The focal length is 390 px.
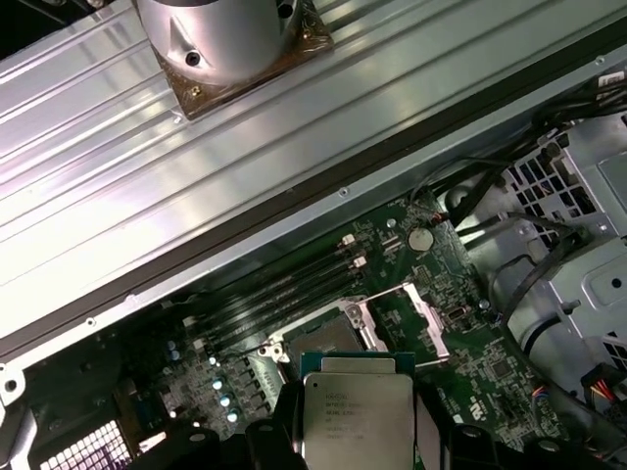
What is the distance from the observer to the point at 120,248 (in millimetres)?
369

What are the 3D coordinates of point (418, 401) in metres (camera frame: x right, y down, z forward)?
(0.038, 0.057, 0.138)

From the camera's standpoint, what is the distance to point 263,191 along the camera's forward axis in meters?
0.36

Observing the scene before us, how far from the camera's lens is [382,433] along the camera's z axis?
0.14 metres

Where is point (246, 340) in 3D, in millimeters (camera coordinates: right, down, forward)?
(-55, 83, 328)

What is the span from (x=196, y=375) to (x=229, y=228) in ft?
0.64

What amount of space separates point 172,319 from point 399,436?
247 mm

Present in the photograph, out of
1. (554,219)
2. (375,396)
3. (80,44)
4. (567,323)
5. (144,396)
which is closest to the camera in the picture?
(375,396)

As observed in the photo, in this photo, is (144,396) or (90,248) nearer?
(144,396)

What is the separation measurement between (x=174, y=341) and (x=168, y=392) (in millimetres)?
43

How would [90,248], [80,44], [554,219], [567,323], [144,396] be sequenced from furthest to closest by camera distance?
[80,44] → [90,248] → [144,396] → [554,219] → [567,323]

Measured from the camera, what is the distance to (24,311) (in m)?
0.37

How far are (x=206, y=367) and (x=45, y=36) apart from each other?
0.38 m

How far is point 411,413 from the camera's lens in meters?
0.14

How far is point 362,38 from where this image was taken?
371 mm

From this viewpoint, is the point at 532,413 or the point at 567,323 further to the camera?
the point at 532,413

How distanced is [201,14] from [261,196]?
15.3 centimetres

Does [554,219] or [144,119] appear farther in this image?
[144,119]

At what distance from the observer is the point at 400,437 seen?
141 mm

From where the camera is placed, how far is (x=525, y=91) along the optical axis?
18.3 cm

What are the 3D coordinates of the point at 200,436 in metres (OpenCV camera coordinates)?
(-0.030, 0.052, 0.104)

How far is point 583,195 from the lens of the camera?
0.25 metres

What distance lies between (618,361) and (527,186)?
15.9 cm
